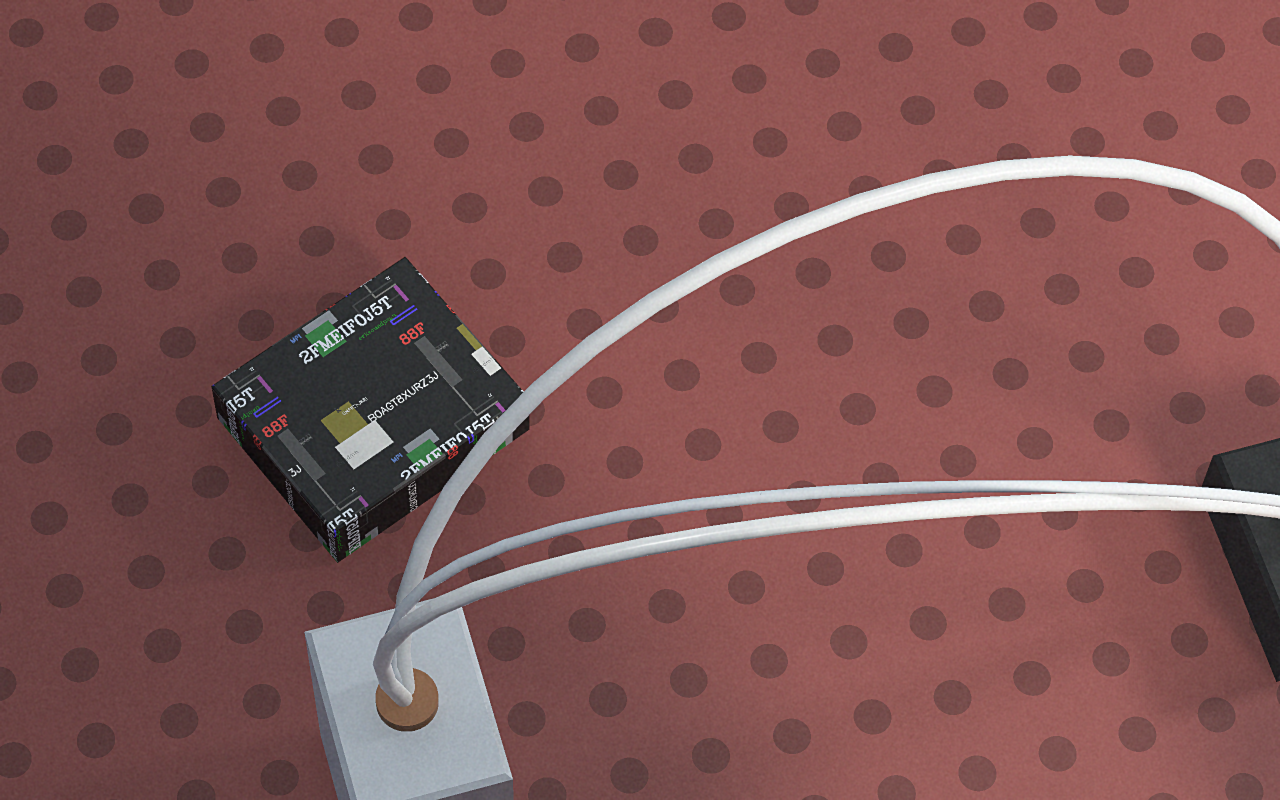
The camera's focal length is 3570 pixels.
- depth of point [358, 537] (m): 1.29
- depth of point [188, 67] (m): 1.39
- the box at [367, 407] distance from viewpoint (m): 1.29
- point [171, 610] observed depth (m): 1.28
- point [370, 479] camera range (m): 1.28
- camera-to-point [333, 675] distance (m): 1.17
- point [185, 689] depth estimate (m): 1.27
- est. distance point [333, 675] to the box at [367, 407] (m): 0.15
